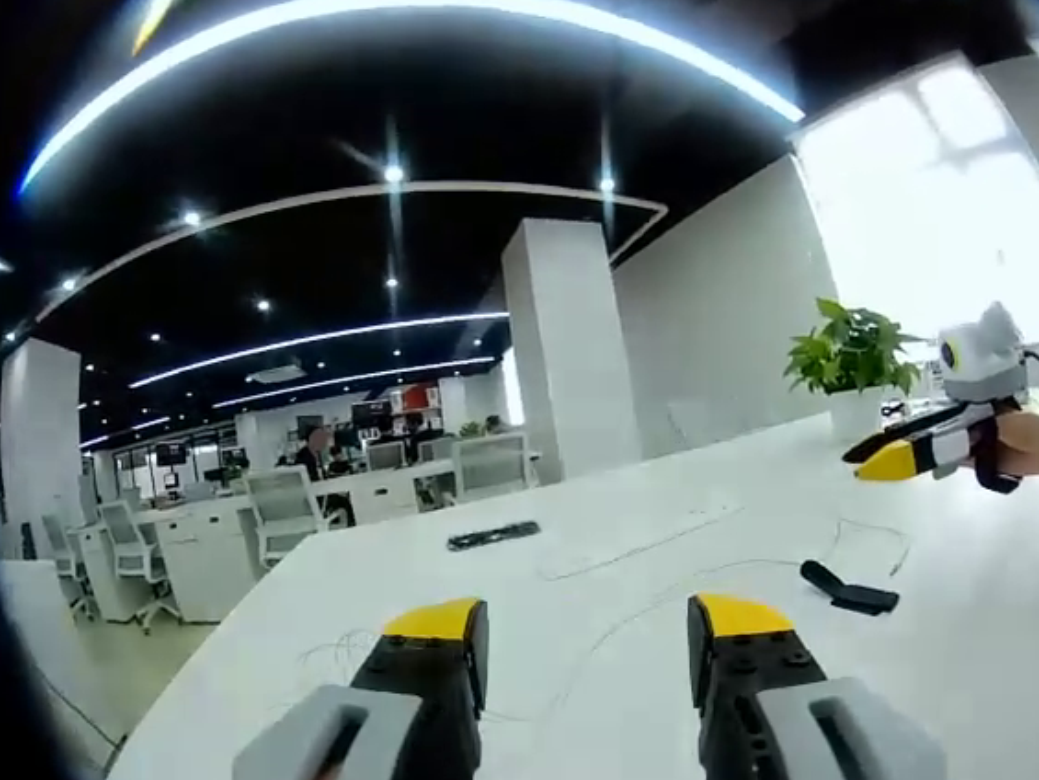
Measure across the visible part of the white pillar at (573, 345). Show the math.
Real span ≈ 82.7 cm
Endpoints: (517, 354), (622, 338)
Span in pixels = √((622 − 517)² + (354 − 338)²) = 106 px
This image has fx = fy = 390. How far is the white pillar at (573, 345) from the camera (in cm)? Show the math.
Distance from the camera = focal length × real span / span in pixels = 390 × 82.7 / 106 = 304.3 cm
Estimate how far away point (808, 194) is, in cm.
190.3
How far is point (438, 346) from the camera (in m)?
5.031
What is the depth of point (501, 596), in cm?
37.4
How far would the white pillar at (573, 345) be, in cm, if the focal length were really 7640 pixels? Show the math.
Distance from the camera = focal length × real span / span in pixels = 7640 × 82.7 / 106 = 5960.6 cm
